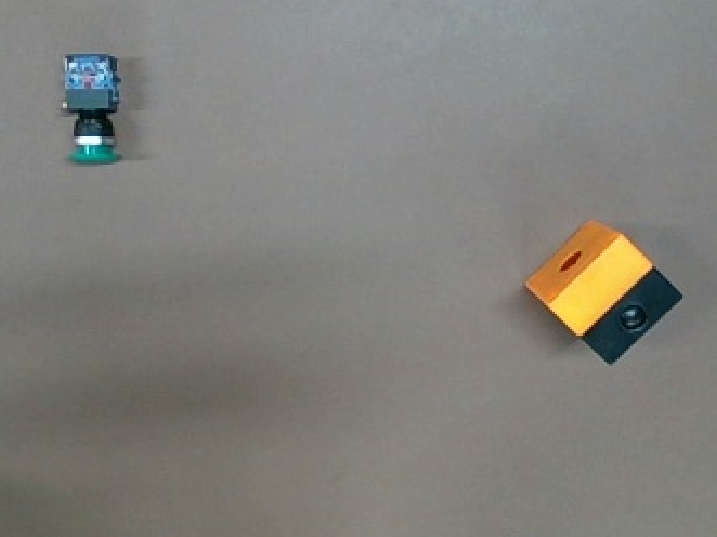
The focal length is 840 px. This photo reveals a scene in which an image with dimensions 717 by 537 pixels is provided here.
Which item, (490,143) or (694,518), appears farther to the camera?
(694,518)

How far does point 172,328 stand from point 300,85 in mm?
216

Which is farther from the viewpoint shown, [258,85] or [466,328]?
[466,328]

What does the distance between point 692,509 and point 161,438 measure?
1.453 feet

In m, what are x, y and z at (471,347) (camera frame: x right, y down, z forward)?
(0.089, 0.063, 0.677)

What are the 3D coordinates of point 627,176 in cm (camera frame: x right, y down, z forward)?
(20.5, -7.1, 65.4)

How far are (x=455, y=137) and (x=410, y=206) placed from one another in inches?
2.48

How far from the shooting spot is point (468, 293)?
0.67m

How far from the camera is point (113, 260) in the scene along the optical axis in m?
0.65

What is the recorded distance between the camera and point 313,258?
65.8 centimetres

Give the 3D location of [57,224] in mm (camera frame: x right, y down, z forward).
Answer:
(-237, -35, 645)

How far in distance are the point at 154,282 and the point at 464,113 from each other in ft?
0.90

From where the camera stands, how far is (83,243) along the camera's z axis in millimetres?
649

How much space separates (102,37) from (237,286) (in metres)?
0.22

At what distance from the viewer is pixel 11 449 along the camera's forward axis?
68.0 cm

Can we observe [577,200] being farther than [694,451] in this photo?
No

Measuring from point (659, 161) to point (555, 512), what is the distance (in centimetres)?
29.7

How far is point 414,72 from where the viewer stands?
0.63 meters

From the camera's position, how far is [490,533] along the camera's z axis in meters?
0.71

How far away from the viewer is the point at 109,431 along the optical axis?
680mm

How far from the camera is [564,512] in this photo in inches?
27.87
